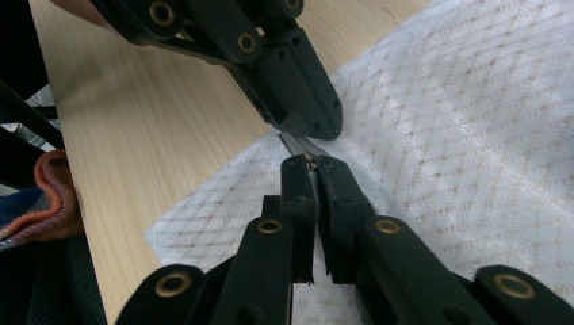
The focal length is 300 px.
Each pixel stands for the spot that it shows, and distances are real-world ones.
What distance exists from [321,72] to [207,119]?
0.071m

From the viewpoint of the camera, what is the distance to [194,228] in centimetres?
12.5

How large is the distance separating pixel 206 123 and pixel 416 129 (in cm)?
9.5

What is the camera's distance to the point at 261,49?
89 mm

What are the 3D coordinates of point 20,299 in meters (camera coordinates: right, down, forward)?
(-0.141, 0.073, 0.155)

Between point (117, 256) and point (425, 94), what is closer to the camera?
point (425, 94)

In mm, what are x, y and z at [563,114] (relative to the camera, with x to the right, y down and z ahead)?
(89, -15, 94)

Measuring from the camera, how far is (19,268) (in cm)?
16.7

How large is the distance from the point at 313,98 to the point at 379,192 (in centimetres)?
4.1

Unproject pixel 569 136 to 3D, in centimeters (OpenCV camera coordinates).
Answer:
(8.7, -0.8, 9.0)

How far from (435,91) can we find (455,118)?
0.013 metres

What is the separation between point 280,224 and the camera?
0.202ft

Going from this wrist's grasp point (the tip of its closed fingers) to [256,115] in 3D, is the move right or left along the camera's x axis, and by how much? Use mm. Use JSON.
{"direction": "left", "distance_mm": 23}

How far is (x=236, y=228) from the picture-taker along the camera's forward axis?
4.66 inches

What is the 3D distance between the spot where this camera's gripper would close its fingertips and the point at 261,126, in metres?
0.037

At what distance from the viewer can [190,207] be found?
129mm

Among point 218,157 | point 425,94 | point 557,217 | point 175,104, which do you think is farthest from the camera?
point 175,104

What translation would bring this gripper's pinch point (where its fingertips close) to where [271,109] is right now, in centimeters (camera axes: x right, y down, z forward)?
(-1.4, -2.4, -1.7)

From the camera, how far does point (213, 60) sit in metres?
0.083

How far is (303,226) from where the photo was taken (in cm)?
6.6

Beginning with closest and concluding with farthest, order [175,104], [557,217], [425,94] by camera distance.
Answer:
[557,217] → [425,94] → [175,104]

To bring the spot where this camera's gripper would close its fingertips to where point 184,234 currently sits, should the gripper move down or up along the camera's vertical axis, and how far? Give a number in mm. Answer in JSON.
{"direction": "down", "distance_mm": 25}

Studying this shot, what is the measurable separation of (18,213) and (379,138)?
221 millimetres

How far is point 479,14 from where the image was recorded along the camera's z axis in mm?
115

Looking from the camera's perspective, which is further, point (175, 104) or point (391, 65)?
point (175, 104)

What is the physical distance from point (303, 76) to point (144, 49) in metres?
0.135

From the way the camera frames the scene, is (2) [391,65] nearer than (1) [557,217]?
No
